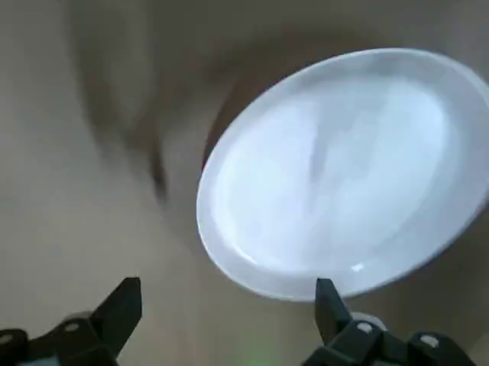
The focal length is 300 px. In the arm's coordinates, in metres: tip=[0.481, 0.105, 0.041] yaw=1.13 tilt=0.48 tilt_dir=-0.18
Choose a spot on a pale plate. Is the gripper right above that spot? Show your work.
Pale plate: pixel (350, 173)
Where the gripper would land: (223, 217)
Gap right in the picture ~ 0.085 m
Gap up in the picture ~ 0.027 m
Picture right, in the arm's axes = (cos(yaw), sin(yaw)) = (cos(1.13), sin(1.13)) = (0.427, 0.904)
Picture up, in the arm's axes = (-sin(yaw), cos(yaw)) = (-0.904, 0.427)
Move = gap right * picture right + gap up * picture up = 0.085 * (0.427, 0.904) + 0.027 * (-0.904, 0.427) = (0.012, 0.088) m
Target = tip + move = (0.481, 0.105) + (0.012, 0.088) = (0.493, 0.193) m
Distance to move = sqrt(0.012**2 + 0.088**2) = 0.089 m
Lined up (within 0.02 m)? 0.089 >= 0.02, so no
